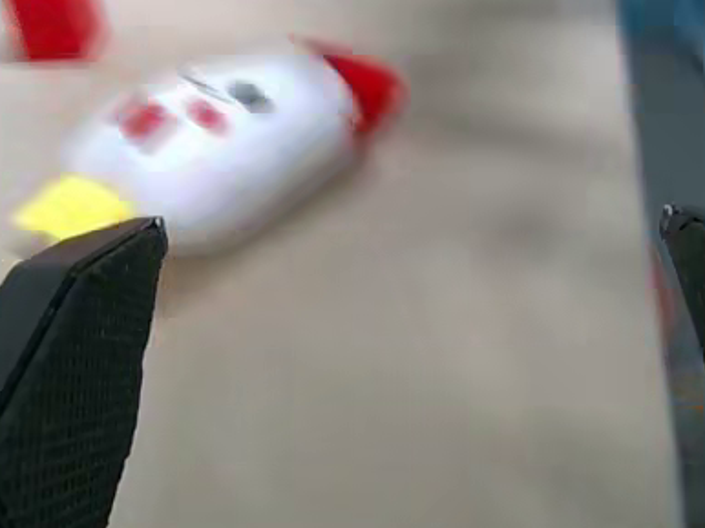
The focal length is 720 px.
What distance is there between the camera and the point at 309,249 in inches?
8.93

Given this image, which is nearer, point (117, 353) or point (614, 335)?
point (117, 353)

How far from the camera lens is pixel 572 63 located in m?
0.297

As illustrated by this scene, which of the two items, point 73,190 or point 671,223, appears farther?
point 73,190

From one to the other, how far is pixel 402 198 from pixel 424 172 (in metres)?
0.016

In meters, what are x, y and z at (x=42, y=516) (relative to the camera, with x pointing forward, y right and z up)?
(0.066, -0.028, -0.022)

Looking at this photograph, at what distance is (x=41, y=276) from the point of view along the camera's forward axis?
75 millimetres

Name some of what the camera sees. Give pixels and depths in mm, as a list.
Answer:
- red cube [52, 4]: 298 mm
- rocket [214, 136]: 210 mm

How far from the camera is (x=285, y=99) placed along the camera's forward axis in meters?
0.223

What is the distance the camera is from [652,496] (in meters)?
0.168

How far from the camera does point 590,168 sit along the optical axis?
24.8cm

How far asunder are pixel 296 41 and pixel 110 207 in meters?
0.139

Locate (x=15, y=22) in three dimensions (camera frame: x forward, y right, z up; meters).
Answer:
(0.301, -0.146, 0.105)

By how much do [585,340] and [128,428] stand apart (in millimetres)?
143

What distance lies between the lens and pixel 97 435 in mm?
77

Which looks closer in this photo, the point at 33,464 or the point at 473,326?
the point at 33,464

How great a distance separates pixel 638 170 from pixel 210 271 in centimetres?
15.0

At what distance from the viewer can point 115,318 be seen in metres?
0.083
